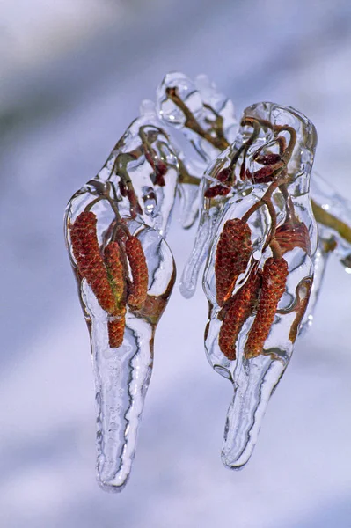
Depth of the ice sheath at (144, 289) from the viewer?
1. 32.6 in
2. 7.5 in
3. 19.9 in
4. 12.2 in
4
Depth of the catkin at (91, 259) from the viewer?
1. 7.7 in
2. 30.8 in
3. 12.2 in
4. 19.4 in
3
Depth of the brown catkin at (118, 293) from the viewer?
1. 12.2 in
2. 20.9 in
1
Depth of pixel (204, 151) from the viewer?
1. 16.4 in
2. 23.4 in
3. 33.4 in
1
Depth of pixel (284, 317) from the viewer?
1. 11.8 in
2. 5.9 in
1
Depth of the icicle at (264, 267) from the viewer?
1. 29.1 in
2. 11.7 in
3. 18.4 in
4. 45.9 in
2
